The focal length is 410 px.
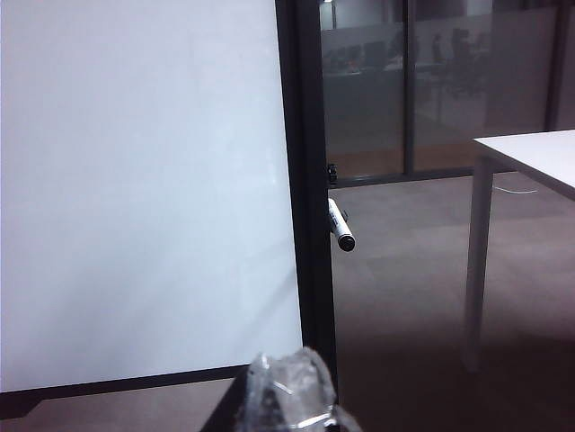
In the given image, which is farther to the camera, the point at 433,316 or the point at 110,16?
the point at 433,316

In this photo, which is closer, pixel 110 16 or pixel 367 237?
pixel 110 16

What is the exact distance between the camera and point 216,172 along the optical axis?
40.8 centimetres

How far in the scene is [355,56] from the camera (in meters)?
2.72

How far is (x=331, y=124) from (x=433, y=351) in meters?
1.83

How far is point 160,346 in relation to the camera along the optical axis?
0.47m

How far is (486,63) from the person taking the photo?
2.77 m

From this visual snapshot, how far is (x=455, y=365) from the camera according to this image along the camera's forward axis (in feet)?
4.49

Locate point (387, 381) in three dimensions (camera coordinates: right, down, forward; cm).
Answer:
(31.1, 54.5, 134.5)

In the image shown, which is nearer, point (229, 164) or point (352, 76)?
point (229, 164)

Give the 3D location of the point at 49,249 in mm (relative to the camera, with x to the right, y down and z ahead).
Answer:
(-245, 35, 415)

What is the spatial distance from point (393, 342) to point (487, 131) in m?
2.06

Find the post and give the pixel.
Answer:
(305, 180)

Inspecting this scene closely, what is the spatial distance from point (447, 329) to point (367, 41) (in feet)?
6.38

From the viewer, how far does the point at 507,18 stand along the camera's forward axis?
267.1 cm

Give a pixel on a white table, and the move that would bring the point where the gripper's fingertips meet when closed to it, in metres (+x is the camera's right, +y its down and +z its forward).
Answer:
[530, 151], offset (0.576, -0.187, 0.883)

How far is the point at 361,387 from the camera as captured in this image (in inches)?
52.35

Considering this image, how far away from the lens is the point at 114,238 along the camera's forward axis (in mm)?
420

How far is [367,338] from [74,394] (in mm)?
1221

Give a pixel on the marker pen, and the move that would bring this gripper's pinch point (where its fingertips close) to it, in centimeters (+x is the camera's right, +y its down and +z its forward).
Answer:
(340, 226), offset (5.8, -2.5, 32.0)
